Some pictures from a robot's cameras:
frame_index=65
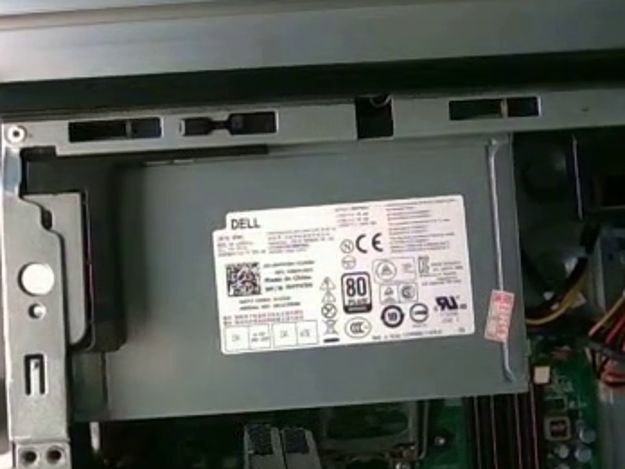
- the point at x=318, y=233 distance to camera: 22 cm
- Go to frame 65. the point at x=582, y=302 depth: 38 cm
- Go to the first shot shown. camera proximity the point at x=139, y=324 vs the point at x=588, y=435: the point at x=139, y=324
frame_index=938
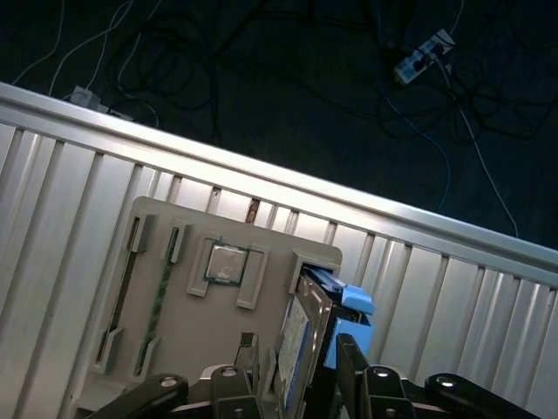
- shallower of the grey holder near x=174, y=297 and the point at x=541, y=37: the grey holder near x=174, y=297
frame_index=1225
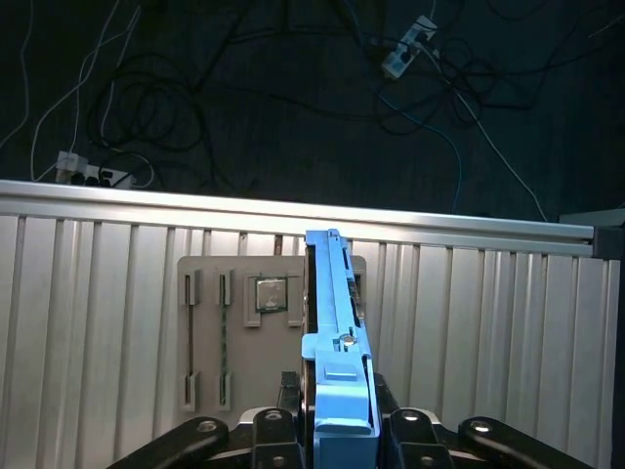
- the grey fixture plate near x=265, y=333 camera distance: 42 cm
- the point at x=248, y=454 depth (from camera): 10 cm
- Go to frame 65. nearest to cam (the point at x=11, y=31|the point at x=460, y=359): the point at x=460, y=359
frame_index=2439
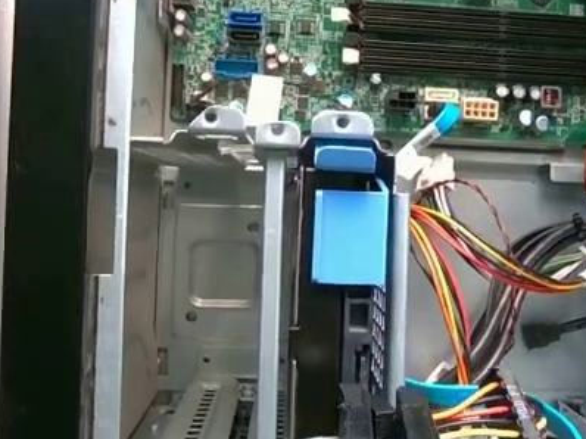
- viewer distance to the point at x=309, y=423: 17 cm
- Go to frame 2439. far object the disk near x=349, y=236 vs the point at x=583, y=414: the point at x=583, y=414
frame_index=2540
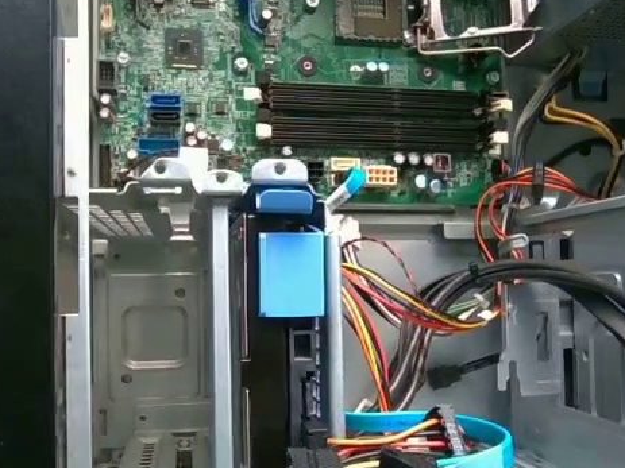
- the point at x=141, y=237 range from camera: 29 cm
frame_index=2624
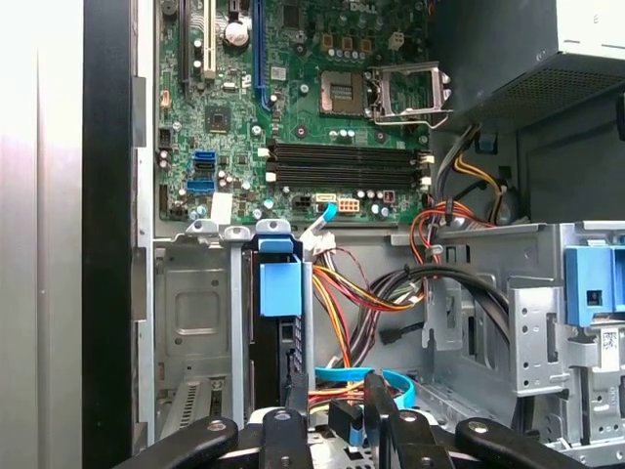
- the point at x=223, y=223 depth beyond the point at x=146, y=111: 9 cm
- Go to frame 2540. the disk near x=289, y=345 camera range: 17 cm
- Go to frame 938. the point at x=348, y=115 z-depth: 118 cm
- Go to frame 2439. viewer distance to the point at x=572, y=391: 32 cm
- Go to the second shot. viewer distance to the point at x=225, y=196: 34 cm
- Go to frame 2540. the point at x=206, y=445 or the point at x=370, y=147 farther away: the point at x=370, y=147
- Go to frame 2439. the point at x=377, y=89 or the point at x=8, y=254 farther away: the point at x=377, y=89
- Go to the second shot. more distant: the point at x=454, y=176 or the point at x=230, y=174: the point at x=454, y=176
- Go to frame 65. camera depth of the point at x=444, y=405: 37 cm
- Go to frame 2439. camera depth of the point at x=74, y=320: 15 cm
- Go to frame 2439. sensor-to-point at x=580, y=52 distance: 29 cm
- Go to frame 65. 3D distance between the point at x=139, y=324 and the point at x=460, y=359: 10 cm
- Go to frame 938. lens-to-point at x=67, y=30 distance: 117 cm
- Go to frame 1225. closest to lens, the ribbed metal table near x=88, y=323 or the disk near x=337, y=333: the disk
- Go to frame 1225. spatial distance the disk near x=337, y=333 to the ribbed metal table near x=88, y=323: 38 cm
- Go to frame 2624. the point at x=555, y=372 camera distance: 22 cm
